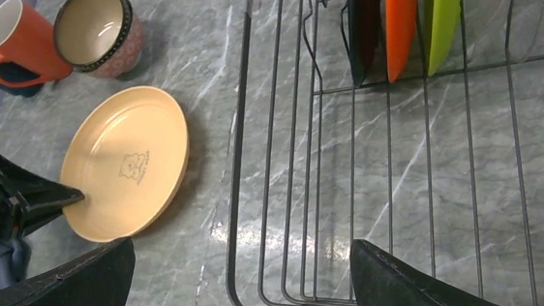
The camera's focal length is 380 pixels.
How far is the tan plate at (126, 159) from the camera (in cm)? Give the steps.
Actual size ~ 19.8 cm
Opposite edges: (90, 239), (160, 89)
Size in the image = sqrt((160 - 90)**2 + (239 - 89)**2) = 166 px
Depth = focal length * actual size / size in the image = 380 * 19.8 / 166 = 45.3 cm
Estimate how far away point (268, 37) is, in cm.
43.9
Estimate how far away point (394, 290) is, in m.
0.104
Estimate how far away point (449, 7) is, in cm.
24.5
